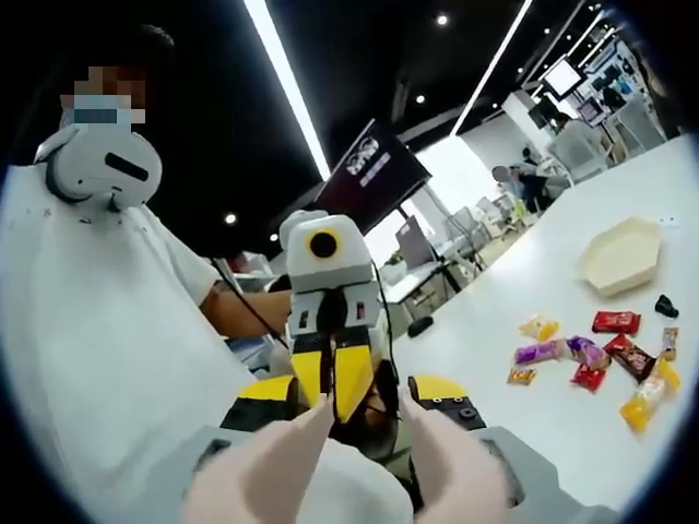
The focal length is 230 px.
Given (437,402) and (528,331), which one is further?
(528,331)

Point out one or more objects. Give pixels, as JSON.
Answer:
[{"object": "beige hexagonal container", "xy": [620, 253]}]

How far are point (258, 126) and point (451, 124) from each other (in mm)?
4492

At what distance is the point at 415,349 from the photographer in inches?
23.83

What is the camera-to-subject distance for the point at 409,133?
3.82m

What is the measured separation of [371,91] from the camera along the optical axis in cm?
248.1

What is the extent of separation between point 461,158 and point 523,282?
17.575 feet

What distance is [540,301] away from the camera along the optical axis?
35.3 centimetres

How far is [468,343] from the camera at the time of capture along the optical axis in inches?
17.43

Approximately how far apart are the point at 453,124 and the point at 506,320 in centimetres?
567.8

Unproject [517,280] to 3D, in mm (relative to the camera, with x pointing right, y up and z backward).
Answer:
(447, -26, -518)

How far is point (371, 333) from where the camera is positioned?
16.3 centimetres

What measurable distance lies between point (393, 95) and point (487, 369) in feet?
11.92

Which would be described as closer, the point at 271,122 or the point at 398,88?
the point at 271,122

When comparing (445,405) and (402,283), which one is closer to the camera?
(445,405)

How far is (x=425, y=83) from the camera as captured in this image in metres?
2.70

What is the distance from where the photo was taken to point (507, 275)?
1.937ft

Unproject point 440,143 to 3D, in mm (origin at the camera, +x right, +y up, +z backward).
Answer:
(2117, 3088, -4727)
